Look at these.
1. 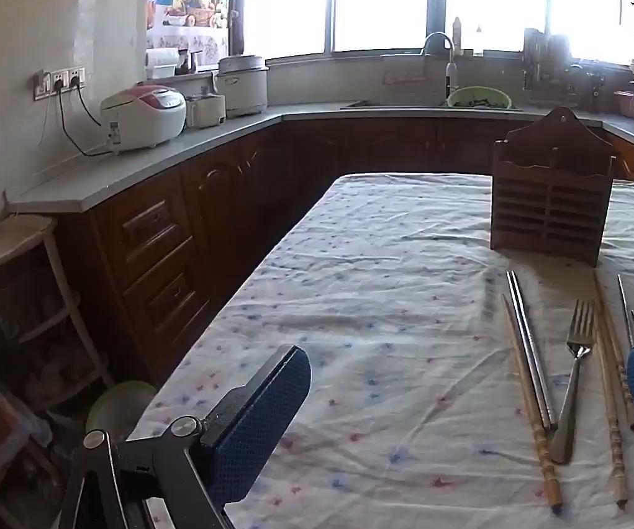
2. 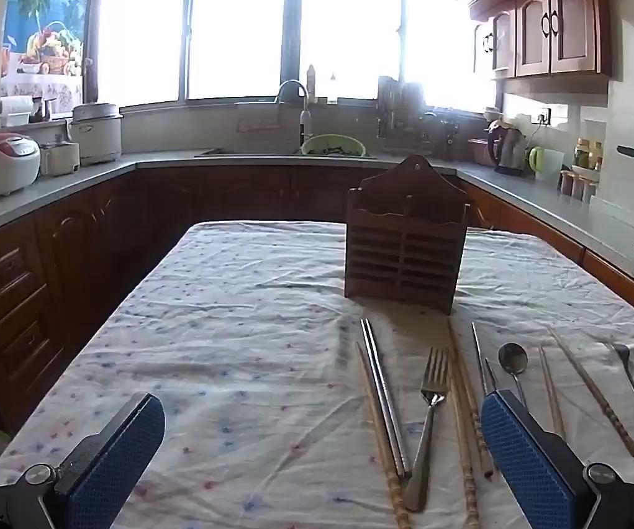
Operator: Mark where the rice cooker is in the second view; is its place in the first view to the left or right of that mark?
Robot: Right
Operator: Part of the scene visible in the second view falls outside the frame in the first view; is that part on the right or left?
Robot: Right
